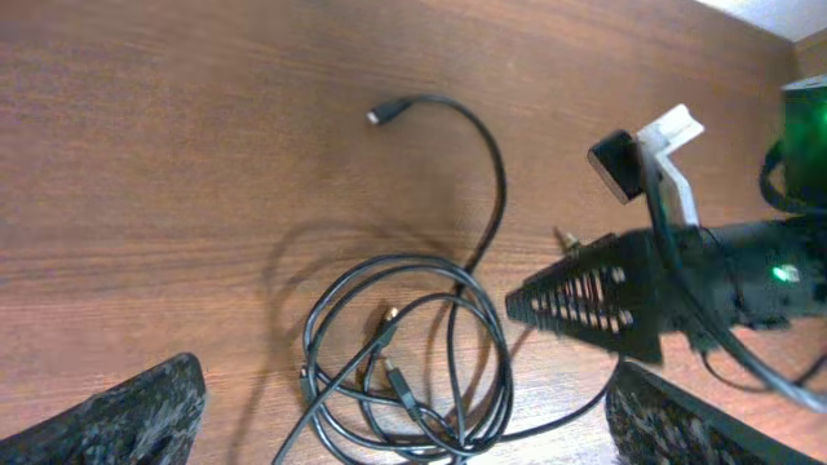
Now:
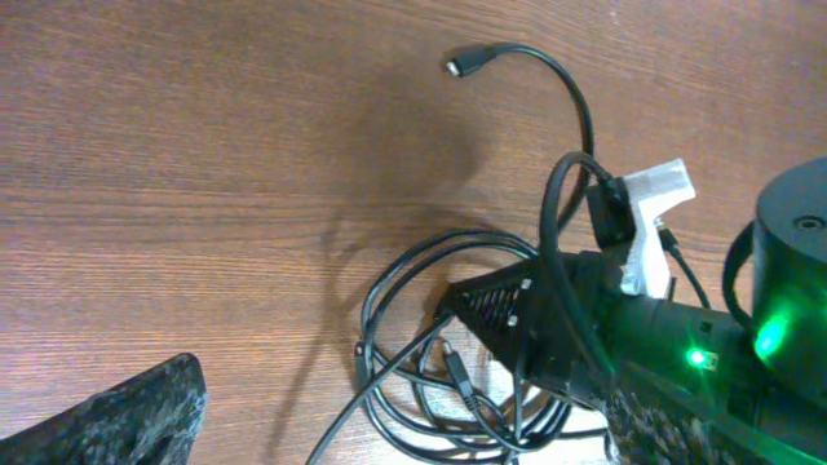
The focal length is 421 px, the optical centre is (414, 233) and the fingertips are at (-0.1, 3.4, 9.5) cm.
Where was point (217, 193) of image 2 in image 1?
[161, 240]
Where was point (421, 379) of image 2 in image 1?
[367, 396]
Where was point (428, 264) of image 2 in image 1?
[364, 288]
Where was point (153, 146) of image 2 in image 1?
[98, 203]
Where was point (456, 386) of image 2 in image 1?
[400, 400]
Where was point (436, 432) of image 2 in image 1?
[385, 446]
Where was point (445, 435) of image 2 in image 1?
[394, 449]
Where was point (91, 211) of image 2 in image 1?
[42, 266]
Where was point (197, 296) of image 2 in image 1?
[145, 338]
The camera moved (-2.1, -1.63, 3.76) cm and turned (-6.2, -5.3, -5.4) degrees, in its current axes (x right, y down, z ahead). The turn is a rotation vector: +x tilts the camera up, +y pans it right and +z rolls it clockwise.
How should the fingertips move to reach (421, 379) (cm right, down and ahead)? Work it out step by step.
In image 1: (367, 396)
Lens distortion: small
Without the rotation = (367, 396) rotated by (6.2, 5.3, 5.4) degrees = (395, 342)
Shift in y = 342 − 379 = -37 px
Pixels from centre = 342 − 233 = 109 px
Depth = (focal length × move down − pixels from centre × move ahead) / shift = (421 × (-1.63) − 109 × 3.76) / (-37) = (-686.23 − 409.84) / (-37) = -1096.07 / (-37) = 29.6 cm
Right of the camera = (x − centre x) × depth / focal length = (421 − 414) × 29.6 / 421 = 0.5 cm
Down from the camera = (y − centre y) × depth / focal length = (379 − 233) × 29.6 / 421 = 10.3 cm
From the fingertips = (right, down, depth) − fingertips = (0.5, 10.3, 29.6) − (-0.1, 3.4, 9.5) = (0.6, 6.9, 20.1) cm
Is that point where the fingertips would close? no
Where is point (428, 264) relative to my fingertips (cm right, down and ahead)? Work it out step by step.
In image 1: (364, 288)
Lens distortion: small
Without the rotation = (364, 288) rotated by (6.2, 5.3, 5.4) degrees = (401, 239)
Shift in x = 401 − 428 = -27 px
Pixels from centre = 401 − 414 = -13 px
Depth = (focal length × move right − pixels from centre × move ahead) / shift = (421 × (-2.1) − (-13) × 3.76) / (-27) = (-884.1 − (-48.88)) / (-27) = -835.22 / (-27) = 30.9 cm
Right of the camera = (x − centre x) × depth / focal length = (428 − 414) × 30.9 / 421 = 1.0 cm
Down from the camera = (y − centre y) × depth / focal length = (264 − 233) × 30.9 / 421 = 2.3 cm
From the fingertips = (right, down, depth) − fingertips = (1.0, 2.3, 30.9) − (-0.1, 3.4, 9.5) = (1.1, -1.1, 21.4) cm
Is that point where the fingertips would close? no
